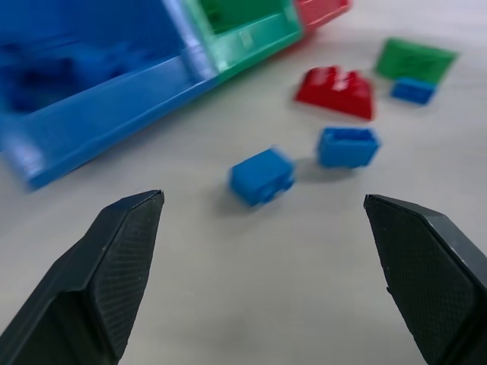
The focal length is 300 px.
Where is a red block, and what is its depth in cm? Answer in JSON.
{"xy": [320, 90], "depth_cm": 22.4}
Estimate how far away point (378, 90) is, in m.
0.25
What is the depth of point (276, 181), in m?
0.15
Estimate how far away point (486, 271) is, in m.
0.06
